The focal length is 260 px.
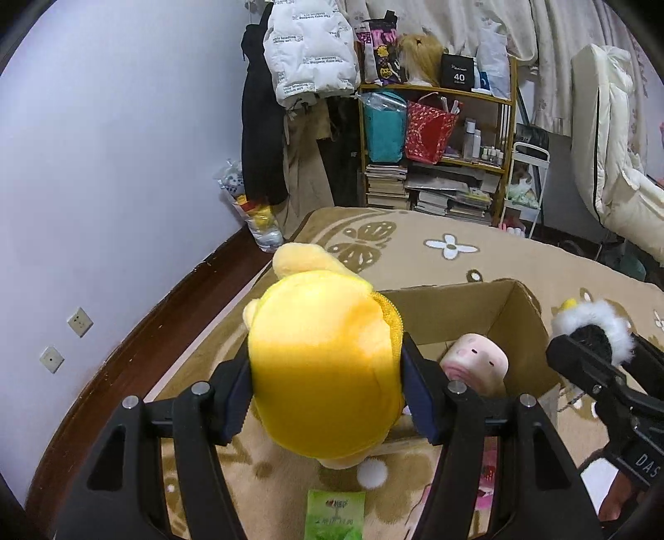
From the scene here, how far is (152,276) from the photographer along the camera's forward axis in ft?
2.904

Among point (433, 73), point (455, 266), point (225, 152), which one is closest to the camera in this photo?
point (455, 266)

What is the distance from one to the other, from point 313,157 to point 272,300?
109.2 cm

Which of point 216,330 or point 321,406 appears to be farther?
point 216,330

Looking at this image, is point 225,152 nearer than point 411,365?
No

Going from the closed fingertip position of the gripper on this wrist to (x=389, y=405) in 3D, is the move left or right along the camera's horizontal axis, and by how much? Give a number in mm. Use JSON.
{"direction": "right", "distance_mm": 26}

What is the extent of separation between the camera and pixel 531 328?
21.2 cm

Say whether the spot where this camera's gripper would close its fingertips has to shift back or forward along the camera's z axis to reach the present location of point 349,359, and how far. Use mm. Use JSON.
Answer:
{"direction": "back", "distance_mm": 37}

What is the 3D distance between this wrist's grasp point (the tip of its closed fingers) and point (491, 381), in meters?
0.214

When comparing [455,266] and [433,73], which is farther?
[433,73]

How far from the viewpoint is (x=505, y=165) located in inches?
34.25

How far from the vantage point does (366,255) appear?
1.637 ft

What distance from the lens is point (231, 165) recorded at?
105.5 centimetres

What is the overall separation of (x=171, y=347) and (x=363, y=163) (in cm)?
118.1

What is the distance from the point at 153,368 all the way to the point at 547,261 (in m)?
1.331

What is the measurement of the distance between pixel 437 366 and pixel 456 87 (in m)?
1.149

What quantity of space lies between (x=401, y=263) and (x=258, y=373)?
15.57 inches

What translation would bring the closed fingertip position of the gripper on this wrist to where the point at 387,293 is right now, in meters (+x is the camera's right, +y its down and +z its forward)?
(0.059, -0.013, 0.120)

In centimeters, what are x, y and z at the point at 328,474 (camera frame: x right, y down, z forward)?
(0.0, 21.3, 20.6)

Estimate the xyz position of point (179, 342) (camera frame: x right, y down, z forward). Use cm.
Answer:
(-63.0, 29.8, 92.5)

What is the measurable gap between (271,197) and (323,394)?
1.098 m

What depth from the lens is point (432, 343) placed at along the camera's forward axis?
0.316 meters

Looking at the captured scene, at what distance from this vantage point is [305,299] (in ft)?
0.328

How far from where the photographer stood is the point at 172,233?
0.930m

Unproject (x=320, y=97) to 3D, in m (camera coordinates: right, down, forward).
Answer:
(-0.036, -0.727, 0.897)

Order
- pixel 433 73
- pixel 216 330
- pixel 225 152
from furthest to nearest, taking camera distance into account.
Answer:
pixel 225 152, pixel 433 73, pixel 216 330

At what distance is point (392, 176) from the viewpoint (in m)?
1.089
